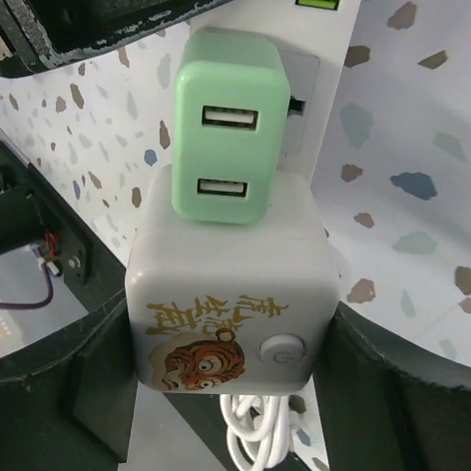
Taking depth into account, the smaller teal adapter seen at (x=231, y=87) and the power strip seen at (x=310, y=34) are 4.6 cm apart.
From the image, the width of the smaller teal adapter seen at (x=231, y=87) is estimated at 2.6 cm.
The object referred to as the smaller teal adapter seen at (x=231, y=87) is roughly 5.4 cm long.
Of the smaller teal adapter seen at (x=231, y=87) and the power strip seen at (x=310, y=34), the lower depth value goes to the smaller teal adapter.
